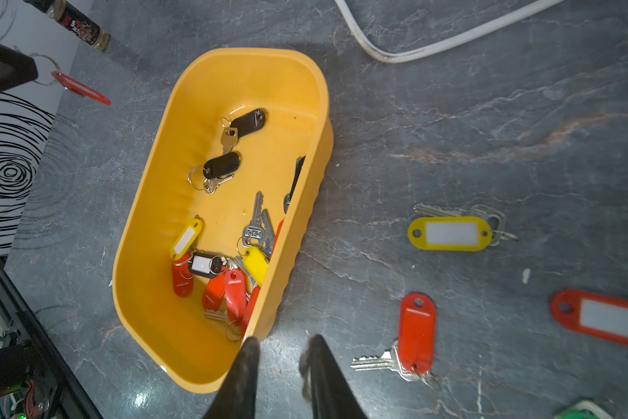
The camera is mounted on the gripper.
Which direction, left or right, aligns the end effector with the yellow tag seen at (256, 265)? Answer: Left.
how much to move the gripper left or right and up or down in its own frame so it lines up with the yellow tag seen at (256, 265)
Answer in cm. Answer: Left: 2.8 cm, down: 5.8 cm.
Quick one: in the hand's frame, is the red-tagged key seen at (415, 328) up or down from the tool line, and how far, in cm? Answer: Down: 5.7 cm.
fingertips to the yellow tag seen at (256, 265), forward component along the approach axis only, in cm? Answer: Roughly 11.3 cm.
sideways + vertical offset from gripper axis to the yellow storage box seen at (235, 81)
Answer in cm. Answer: Left: 5.0 cm, up: 8.7 cm.
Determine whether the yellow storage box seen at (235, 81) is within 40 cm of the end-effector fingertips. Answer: Yes.
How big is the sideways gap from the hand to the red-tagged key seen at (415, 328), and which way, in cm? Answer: Right: 9.1 cm.
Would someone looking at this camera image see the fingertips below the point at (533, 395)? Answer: No.
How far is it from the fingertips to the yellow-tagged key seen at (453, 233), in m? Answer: Roughly 0.141 m.
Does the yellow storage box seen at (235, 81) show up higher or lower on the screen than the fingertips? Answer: Higher.
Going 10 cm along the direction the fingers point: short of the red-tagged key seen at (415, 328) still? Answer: No.
